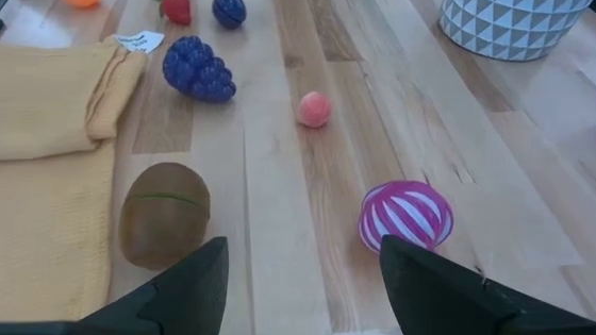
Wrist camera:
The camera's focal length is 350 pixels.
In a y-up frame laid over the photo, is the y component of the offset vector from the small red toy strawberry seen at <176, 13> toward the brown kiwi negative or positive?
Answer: negative
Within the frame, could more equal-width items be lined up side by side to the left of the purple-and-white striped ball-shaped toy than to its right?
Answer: yes
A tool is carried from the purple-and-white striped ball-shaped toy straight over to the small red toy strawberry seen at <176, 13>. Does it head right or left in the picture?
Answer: left
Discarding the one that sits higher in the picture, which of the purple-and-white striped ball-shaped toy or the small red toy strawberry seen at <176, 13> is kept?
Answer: the purple-and-white striped ball-shaped toy
